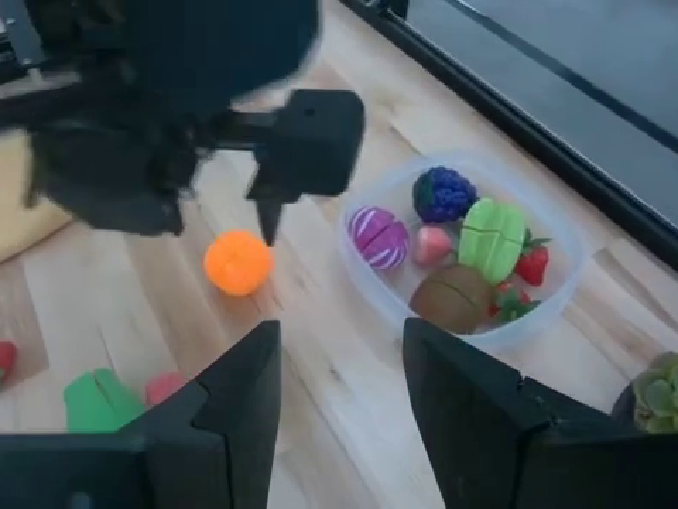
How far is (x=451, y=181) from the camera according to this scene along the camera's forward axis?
402mm

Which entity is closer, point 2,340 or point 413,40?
point 2,340

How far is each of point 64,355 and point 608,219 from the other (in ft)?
1.61

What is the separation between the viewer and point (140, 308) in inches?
14.69

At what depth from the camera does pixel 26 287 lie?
1.241ft

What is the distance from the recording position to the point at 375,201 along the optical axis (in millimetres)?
403

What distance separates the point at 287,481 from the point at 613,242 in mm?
350

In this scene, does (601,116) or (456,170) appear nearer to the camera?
(456,170)

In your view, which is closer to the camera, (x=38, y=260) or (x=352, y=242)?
(x=352, y=242)

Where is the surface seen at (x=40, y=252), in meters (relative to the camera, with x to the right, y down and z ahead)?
(-0.275, -0.002, 0.400)

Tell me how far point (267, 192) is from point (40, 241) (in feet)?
0.97

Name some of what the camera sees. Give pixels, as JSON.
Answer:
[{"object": "clear tub", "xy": [464, 248]}]

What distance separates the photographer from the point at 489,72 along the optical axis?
2.03m

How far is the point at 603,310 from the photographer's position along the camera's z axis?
394 mm

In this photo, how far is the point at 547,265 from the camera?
0.39 meters

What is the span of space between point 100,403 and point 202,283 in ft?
0.43

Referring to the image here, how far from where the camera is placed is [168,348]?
0.35m

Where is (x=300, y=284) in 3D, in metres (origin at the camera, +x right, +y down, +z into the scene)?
(-0.034, 0.026, 0.394)
